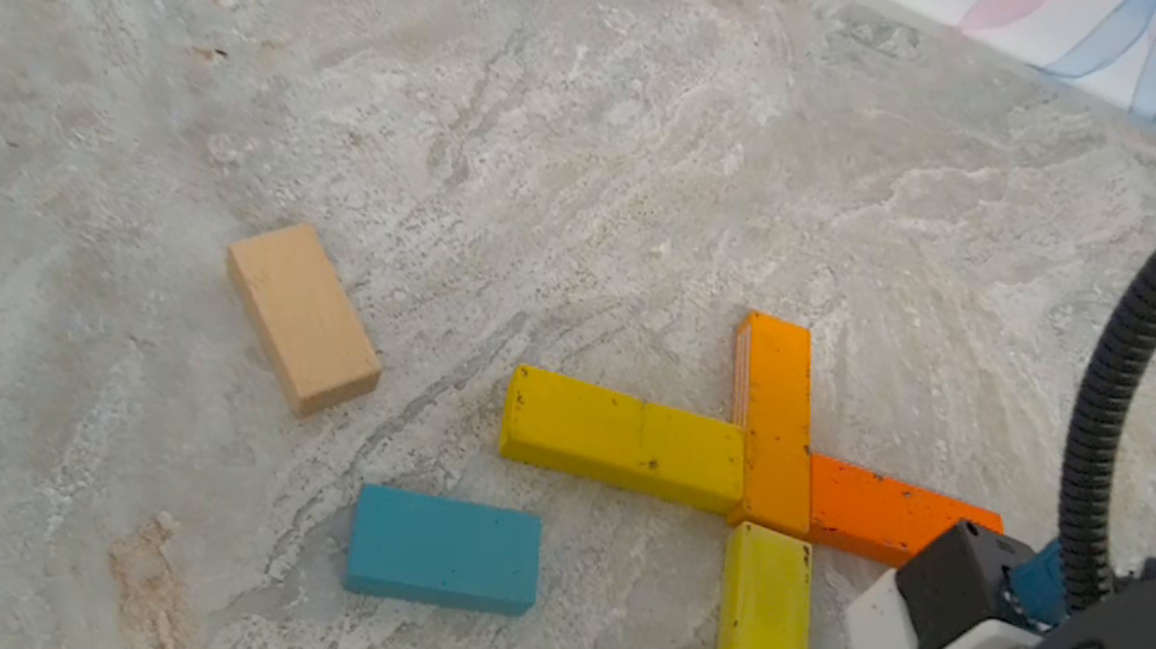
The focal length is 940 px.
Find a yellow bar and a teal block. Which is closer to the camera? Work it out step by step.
Yellow bar: pixel (623, 440), depth ≈ 33.3 cm
Teal block: pixel (441, 545), depth ≈ 29.3 cm
Compare the depths: 29.3 < 33.3
Answer: teal block
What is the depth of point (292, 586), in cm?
28.6
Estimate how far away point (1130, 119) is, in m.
0.577
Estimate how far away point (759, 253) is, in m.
0.417
